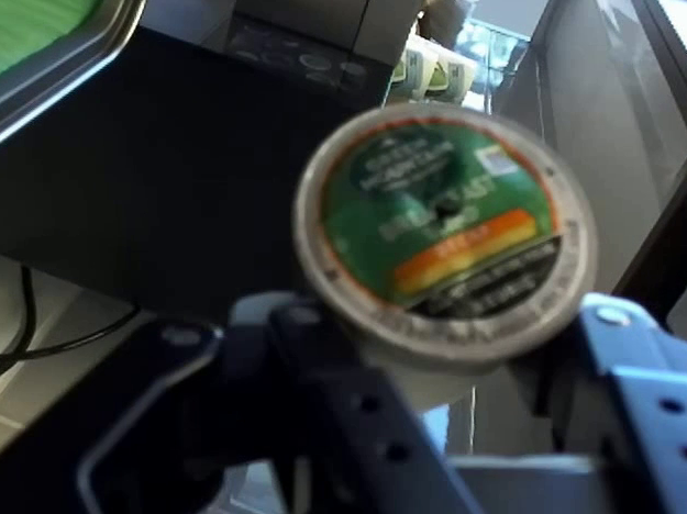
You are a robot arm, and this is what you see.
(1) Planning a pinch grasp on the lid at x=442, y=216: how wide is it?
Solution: Probably around 4.9cm.
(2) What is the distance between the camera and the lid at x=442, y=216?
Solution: The depth is 13.1cm.
